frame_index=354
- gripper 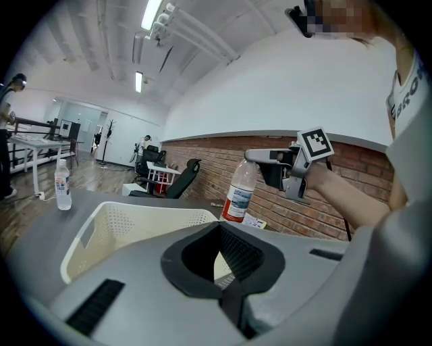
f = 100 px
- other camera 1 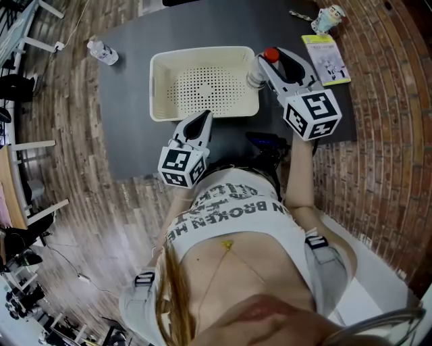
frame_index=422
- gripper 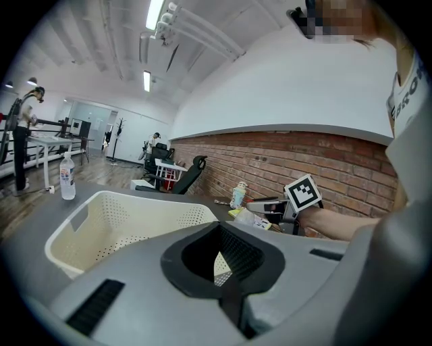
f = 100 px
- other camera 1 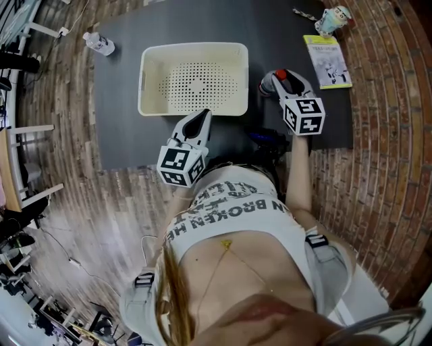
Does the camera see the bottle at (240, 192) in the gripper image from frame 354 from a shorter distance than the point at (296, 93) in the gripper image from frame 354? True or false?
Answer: True.
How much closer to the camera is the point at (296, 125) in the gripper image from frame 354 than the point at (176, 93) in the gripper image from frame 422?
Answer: 2735 millimetres.
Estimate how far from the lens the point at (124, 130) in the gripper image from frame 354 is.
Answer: 3190 millimetres.
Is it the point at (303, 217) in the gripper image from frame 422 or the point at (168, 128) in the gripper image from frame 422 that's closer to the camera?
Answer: The point at (303, 217) in the gripper image from frame 422.
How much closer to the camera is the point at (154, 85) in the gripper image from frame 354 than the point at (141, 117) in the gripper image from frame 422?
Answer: 937 millimetres.
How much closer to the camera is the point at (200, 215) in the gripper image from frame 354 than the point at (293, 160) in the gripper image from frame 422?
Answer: 217 millimetres.
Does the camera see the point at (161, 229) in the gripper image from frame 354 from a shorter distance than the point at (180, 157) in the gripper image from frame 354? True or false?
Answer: True.
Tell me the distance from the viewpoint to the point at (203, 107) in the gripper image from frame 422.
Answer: 1673 millimetres.
